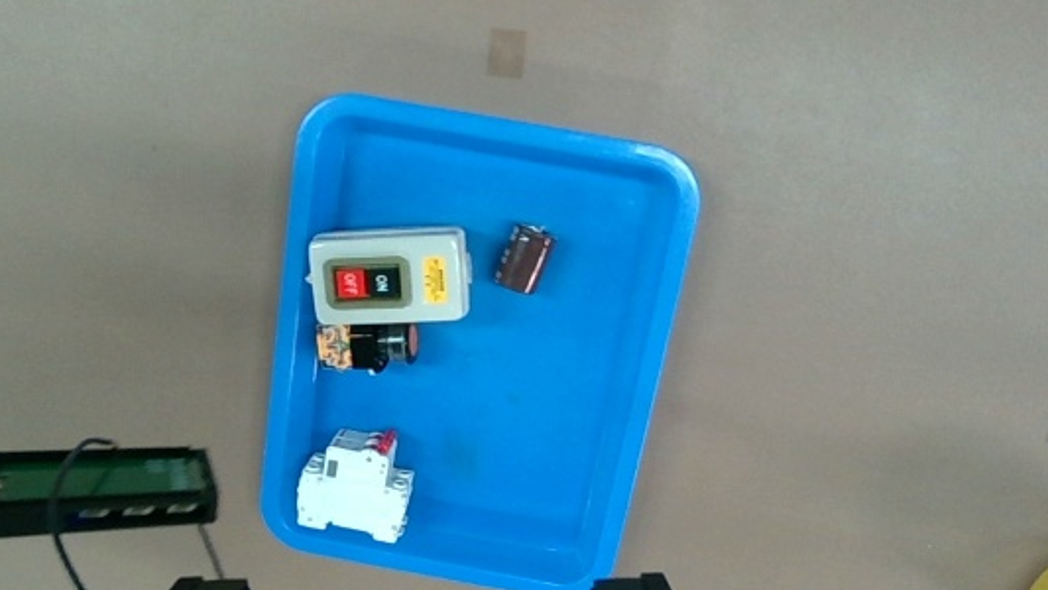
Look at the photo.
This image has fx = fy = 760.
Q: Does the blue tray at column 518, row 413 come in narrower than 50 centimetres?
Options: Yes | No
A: Yes
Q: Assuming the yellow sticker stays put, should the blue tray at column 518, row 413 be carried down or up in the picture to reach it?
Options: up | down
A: up
